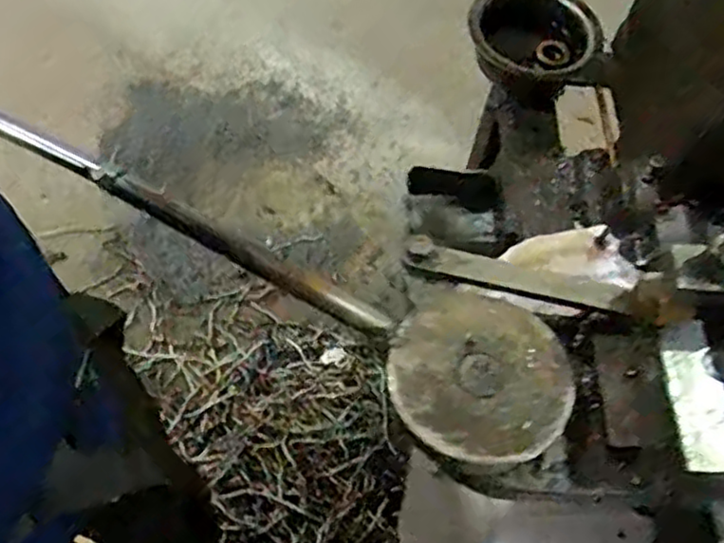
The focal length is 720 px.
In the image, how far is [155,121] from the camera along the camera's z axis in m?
1.647

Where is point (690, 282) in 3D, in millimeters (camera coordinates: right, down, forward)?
(163, 5, 356)

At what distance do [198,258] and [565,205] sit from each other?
3.009 ft

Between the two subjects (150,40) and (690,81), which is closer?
(690,81)

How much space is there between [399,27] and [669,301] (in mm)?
1317

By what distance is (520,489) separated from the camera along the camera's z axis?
398 millimetres

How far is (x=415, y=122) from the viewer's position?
162.2 cm

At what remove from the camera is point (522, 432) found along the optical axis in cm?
37.5

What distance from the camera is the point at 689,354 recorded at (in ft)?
1.247

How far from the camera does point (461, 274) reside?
16.52 inches

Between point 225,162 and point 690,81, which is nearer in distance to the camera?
point 690,81

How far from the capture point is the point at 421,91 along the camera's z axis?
1584mm

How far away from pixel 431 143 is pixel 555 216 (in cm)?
97.6

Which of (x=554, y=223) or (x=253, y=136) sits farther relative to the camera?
(x=253, y=136)

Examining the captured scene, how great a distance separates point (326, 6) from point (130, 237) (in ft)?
2.311

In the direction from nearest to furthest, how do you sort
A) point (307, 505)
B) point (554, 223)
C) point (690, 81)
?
point (690, 81) → point (554, 223) → point (307, 505)

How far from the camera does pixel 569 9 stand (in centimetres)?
74.0

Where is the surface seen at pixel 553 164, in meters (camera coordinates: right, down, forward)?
(0.190, -0.106, 0.708)

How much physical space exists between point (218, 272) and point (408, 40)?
65.5 cm

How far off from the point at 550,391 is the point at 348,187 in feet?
3.939

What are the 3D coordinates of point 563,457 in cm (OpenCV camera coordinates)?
(11.3, 10.4, 40.3)

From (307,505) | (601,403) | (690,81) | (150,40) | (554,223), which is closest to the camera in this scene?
(601,403)

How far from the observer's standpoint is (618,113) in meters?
0.692
